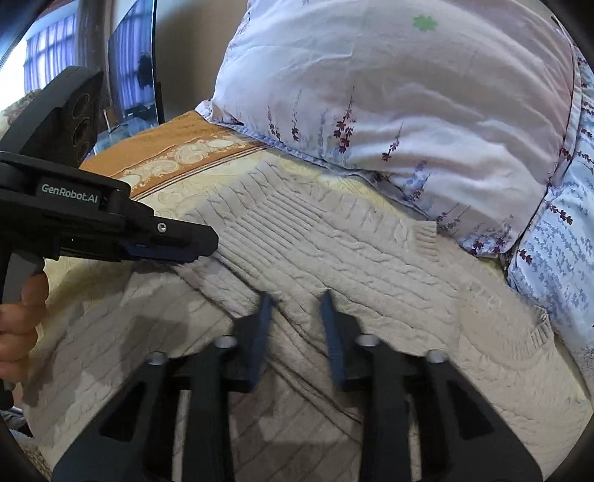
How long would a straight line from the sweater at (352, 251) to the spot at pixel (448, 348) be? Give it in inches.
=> About 4.1 inches
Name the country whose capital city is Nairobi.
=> Nairobi is the capital of Kenya.
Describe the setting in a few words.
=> On a bed in a bedroom.
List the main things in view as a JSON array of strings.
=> ["cable-knit sweater", "floral pillows", "black robotic grippers", "hand", "patterned bed cover", "dark screen", "curtains"]
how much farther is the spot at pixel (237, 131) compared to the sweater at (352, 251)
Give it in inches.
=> About 7.0 inches
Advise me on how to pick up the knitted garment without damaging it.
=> Grip a broad fold of the fabric gently and lift slowly so the knit doesn't snag or stretch.
